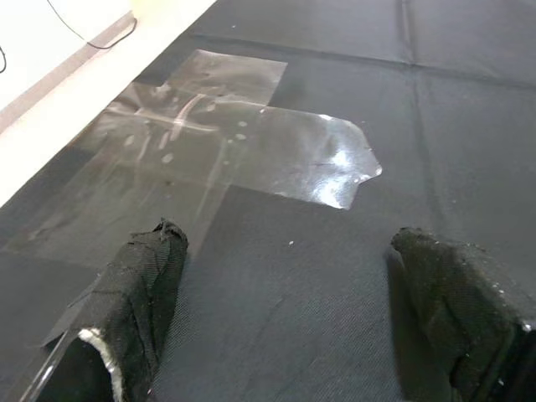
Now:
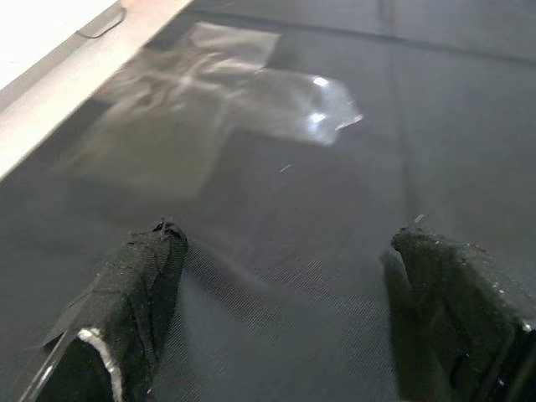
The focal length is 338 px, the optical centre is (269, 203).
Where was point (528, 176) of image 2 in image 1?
out of view
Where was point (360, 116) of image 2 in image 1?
[380, 169]
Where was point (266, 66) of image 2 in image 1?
[271, 104]
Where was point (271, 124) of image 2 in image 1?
[275, 180]
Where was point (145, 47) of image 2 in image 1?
[138, 80]
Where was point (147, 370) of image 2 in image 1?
on the gripper
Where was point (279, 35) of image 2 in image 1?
[285, 64]
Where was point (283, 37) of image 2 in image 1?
[289, 66]
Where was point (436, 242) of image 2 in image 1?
on the gripper
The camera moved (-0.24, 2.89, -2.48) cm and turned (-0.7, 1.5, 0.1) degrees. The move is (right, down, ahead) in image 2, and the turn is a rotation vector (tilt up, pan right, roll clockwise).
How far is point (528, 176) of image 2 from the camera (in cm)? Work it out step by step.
In image 1: out of view, so can't triangulate
Estimated depth ≈ 15.3 cm
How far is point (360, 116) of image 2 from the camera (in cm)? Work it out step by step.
In image 1: (380, 169)
Lens distortion: small
With the camera's turn undone = (380, 169) rotated by (0.7, -1.5, -0.1) degrees = (370, 165)
Disparity in y = 165 − 116 = 49 px
Pixels from centre = 165 − 203 = -38 px
Depth = (focal length × move down − pixels from centre × move ahead) ÷ disparity = (338 × 2.89 − (-38) × (-2.48)) ÷ 49 = (976.82 − 94.24) ÷ 49 = 882.58 ÷ 49 = 18.0 cm
